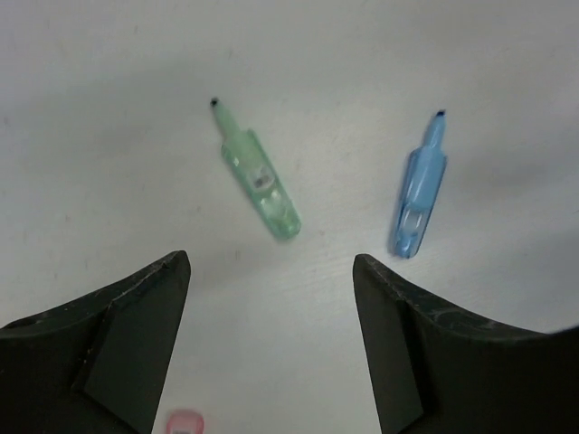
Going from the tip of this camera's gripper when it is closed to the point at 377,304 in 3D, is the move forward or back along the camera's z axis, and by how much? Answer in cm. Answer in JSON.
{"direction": "back", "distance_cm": 3.8}

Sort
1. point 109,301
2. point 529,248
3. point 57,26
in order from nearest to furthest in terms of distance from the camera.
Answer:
point 109,301 < point 57,26 < point 529,248

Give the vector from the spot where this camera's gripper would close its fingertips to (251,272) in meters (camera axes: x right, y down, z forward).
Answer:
(-0.018, 0.023, 0.120)

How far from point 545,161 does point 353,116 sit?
16.3 cm

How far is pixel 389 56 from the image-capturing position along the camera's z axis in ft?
0.894

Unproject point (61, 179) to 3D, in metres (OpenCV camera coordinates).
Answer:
(-0.161, -0.030, 0.256)

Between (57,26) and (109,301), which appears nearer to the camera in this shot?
(109,301)

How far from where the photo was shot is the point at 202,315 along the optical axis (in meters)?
0.268

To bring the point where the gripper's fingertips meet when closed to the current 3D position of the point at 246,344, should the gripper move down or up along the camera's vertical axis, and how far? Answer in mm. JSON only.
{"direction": "down", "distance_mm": 78}

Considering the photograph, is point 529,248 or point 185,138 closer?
point 185,138

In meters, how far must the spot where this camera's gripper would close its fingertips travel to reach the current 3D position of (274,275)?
0.124

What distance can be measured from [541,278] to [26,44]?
1.424 ft

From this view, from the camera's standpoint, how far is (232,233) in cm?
26.7

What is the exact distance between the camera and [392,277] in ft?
0.368

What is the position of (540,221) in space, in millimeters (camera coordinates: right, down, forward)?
(211, 1, 287)

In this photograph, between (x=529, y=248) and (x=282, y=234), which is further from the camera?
(x=529, y=248)

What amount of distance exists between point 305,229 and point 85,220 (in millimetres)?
163

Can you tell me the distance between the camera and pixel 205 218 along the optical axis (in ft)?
0.871

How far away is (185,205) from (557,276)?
1.004 feet

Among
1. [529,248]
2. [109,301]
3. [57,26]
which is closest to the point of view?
[109,301]

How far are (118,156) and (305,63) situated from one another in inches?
6.11

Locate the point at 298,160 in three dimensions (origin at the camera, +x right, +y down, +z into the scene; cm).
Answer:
(1.2, -4.5, 27.0)

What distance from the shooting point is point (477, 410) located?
0.196 ft

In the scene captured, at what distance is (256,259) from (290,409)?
0.399 ft

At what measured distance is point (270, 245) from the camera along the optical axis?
270 mm

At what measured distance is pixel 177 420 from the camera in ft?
0.873

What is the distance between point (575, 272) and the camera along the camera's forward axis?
291 mm
